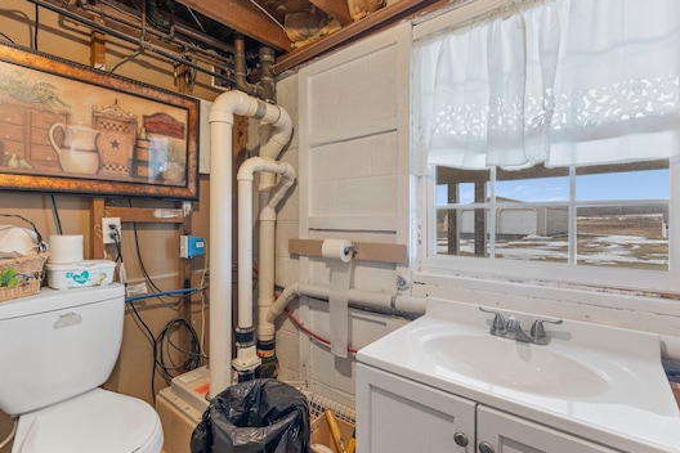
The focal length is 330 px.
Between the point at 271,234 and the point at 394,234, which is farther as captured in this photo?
the point at 271,234

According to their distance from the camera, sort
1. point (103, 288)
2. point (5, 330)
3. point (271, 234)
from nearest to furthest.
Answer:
point (5, 330)
point (103, 288)
point (271, 234)

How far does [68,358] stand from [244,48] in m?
1.80

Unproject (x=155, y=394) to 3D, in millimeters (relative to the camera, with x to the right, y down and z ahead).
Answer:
(-1039, 937, 1835)

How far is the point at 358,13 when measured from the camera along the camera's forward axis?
1636 mm

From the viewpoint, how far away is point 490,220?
1.40m

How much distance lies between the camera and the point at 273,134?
192cm

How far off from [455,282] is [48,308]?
5.33ft

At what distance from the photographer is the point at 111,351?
145cm

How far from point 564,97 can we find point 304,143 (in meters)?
1.21

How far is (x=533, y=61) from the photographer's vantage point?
1.17 metres

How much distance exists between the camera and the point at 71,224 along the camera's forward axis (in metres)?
1.50

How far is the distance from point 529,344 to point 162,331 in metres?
1.81

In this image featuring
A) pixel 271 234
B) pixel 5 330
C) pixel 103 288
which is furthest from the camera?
pixel 271 234

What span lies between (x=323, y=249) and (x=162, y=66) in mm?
1388

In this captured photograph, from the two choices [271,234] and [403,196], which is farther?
[271,234]

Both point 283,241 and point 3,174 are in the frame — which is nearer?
point 3,174

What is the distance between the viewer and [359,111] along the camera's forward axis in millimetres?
1623

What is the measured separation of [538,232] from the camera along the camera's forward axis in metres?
1.28

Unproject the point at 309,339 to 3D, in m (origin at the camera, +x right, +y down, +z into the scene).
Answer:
(-0.18, 0.64, 1.88)

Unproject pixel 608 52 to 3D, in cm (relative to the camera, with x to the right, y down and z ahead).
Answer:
(84, -55, 104)

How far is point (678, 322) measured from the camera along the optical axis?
998mm

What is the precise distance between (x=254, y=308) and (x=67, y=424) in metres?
1.08
